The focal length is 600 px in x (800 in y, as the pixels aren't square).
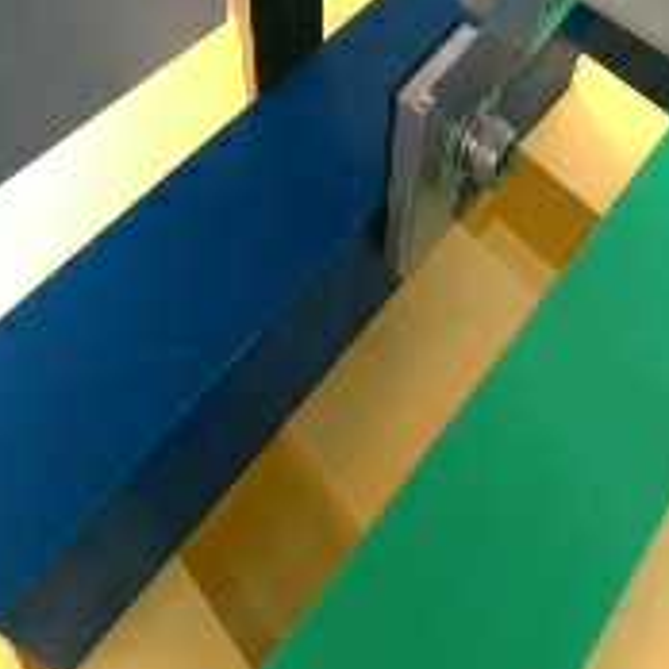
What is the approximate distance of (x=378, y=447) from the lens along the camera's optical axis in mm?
144

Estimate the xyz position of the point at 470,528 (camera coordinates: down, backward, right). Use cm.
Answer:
(2.6, -10.9, 2.4)

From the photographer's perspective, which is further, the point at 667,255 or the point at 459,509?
the point at 667,255

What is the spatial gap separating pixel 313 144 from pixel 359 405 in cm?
4.9

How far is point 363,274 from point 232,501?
0.059 metres

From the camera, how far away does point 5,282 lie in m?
0.158

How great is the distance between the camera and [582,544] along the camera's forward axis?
0.357 feet

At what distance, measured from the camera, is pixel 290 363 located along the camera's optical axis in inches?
5.06

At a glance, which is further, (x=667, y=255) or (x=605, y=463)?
(x=667, y=255)

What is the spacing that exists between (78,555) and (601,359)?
0.104 metres

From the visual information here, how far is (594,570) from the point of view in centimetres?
10.7

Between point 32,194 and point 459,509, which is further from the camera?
point 32,194

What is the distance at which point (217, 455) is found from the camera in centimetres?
12.1

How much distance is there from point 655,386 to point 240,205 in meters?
0.089

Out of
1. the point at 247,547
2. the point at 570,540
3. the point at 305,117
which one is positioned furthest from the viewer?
the point at 247,547

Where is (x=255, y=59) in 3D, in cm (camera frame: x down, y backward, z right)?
(-4.8, -13.7, -1.8)

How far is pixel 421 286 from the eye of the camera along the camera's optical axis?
0.163 meters

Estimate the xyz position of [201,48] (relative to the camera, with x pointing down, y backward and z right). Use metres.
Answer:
(-0.074, -0.200, -0.045)

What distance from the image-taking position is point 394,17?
15.1cm

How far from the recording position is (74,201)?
170mm

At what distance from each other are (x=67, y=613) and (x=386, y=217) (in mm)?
84

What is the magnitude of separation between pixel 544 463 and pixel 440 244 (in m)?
0.067

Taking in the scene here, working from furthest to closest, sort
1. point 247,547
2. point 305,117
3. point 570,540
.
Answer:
point 247,547
point 305,117
point 570,540
